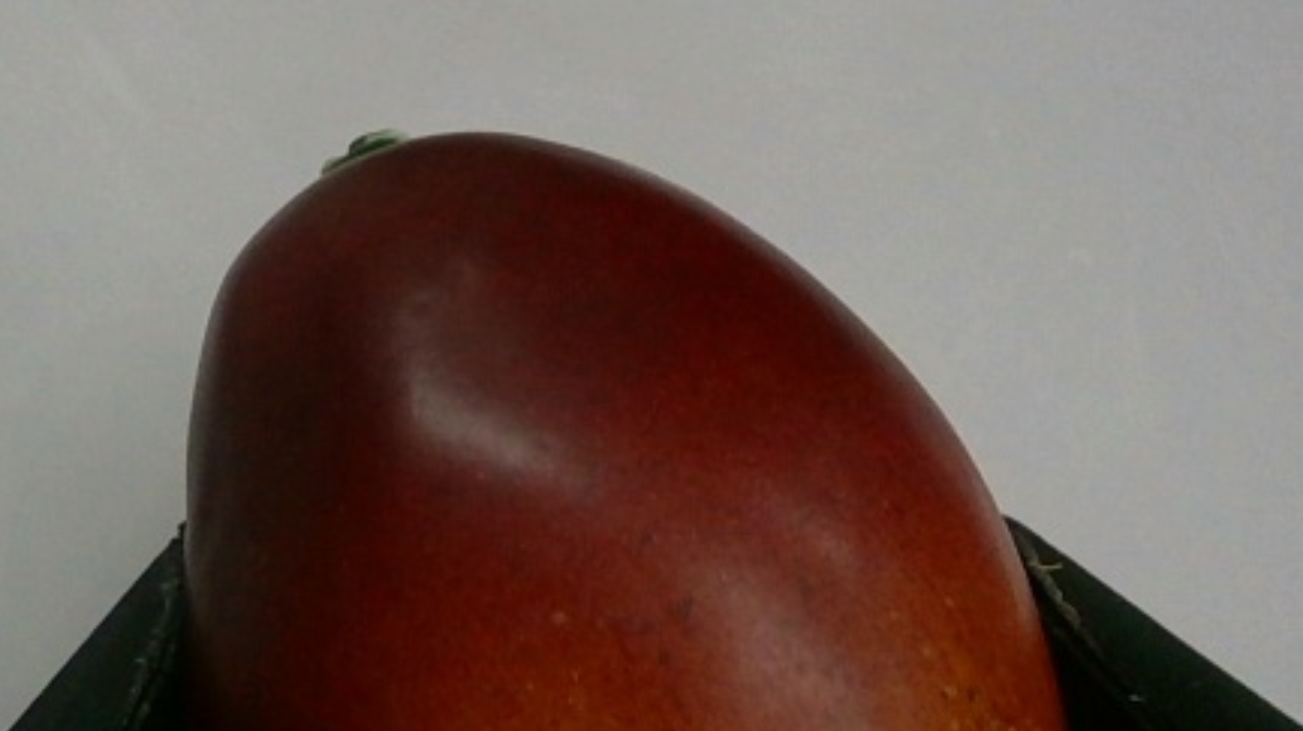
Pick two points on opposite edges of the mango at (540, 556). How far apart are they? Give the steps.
Physical span ≈ 5.6 cm
Opposite edges: (185, 556), (1018, 556)
Span in the image = 1018 − 185 = 833 px
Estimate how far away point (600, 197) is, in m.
0.087
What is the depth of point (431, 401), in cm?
7.5
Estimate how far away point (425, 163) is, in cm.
9.1
